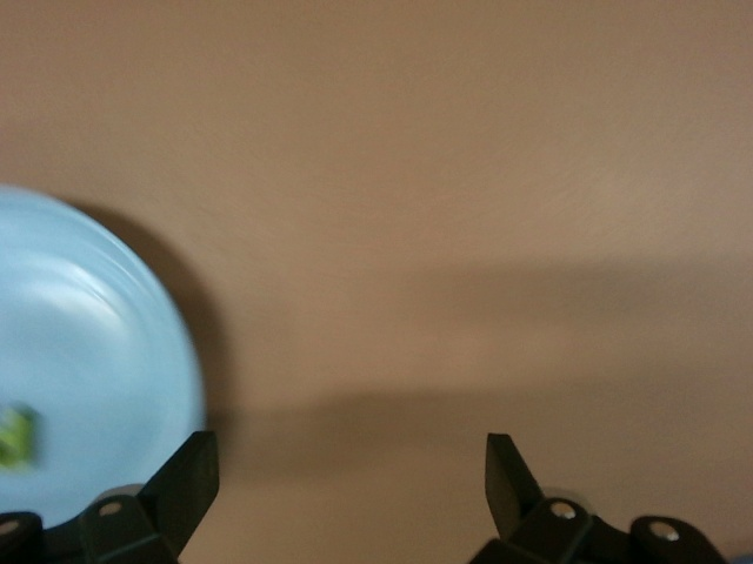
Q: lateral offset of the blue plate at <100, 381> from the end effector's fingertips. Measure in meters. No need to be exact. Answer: left 0.14m
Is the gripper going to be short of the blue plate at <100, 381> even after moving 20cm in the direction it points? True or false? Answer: false
